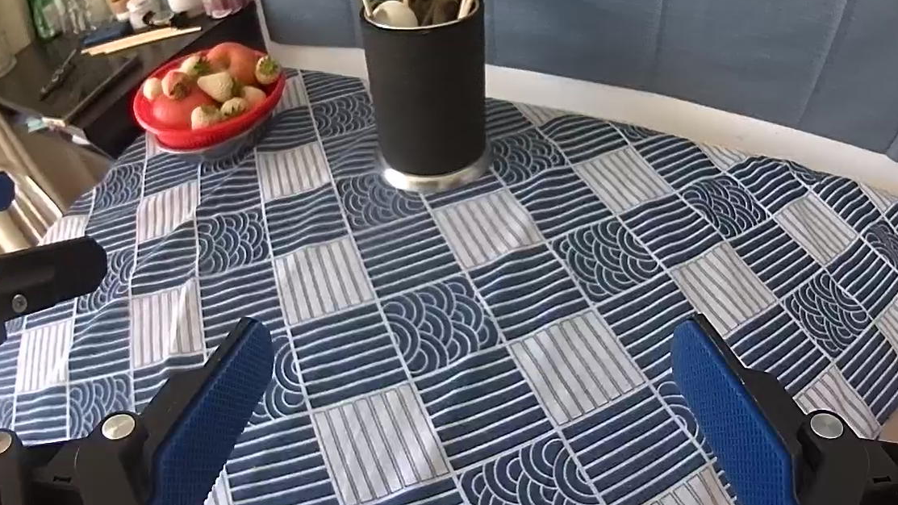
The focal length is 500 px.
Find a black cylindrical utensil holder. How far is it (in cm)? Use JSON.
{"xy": [424, 73], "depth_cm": 38.9}
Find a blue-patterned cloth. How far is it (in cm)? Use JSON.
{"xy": [474, 488], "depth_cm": 26.2}
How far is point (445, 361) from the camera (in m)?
0.331
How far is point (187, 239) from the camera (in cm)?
41.5
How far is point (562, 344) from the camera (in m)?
0.337
